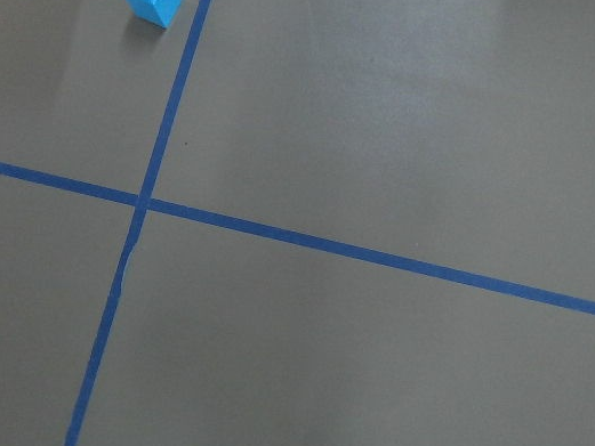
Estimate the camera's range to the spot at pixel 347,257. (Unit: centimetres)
It's 42.7 centimetres away.

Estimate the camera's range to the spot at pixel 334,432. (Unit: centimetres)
It's 40.6 centimetres away.

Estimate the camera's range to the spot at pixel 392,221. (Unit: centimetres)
It's 43.0 centimetres away.

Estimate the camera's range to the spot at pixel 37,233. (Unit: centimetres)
It's 44.1 centimetres away.

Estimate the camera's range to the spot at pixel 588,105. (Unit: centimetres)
It's 43.8 centimetres away.

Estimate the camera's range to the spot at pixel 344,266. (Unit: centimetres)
It's 42.6 centimetres away.

